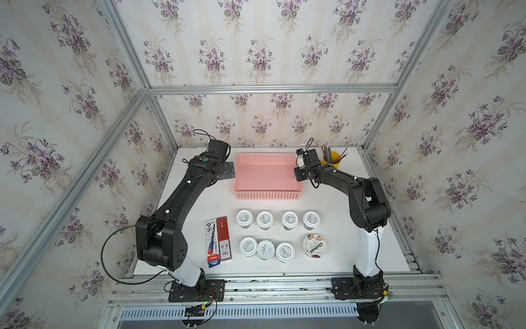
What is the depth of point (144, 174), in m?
0.965
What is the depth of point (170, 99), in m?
1.017
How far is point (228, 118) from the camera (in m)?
1.124
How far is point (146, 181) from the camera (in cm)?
97.4
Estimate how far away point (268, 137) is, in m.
1.220
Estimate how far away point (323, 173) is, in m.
0.731
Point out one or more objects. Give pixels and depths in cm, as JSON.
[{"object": "pencils in cup", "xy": [324, 147], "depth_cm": 99.4}, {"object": "red pencil box", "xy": [224, 239], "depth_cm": 86.0}]
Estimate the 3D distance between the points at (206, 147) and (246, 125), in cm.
30.1
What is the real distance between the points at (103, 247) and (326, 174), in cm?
64.1
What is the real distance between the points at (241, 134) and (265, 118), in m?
0.181
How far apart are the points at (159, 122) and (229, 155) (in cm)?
60.2
